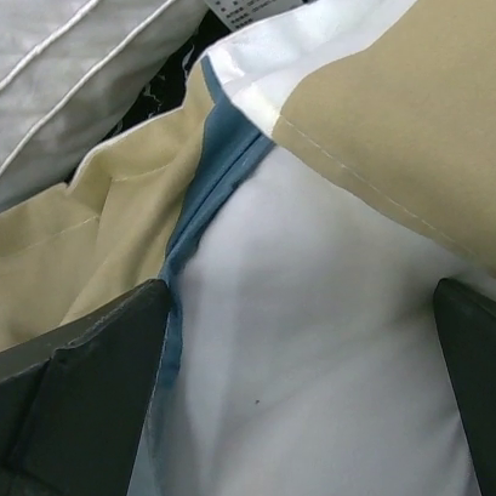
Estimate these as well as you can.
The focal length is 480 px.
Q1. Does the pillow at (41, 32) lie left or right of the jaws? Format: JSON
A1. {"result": "left"}

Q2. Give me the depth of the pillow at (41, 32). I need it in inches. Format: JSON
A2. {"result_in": 7.9}

